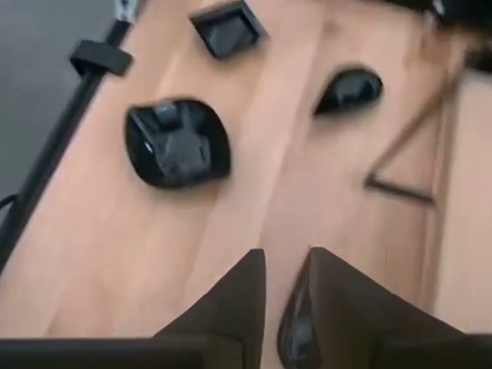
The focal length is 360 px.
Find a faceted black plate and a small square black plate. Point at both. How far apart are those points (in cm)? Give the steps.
Faceted black plate: at (176, 134), depth ≈ 31.0 cm
Small square black plate: at (228, 27), depth ≈ 36.9 cm
Offset in the image plane ≈ 12.9 cm
Depth offset = 36.9 − 31.0 = 5.9 cm
Total distance = √(offset in the image plane² + depth offset²) = √(12.9² + 5.9²) = 14.2 cm
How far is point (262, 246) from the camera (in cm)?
30.3
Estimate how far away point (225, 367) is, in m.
0.043
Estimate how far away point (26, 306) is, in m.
0.283
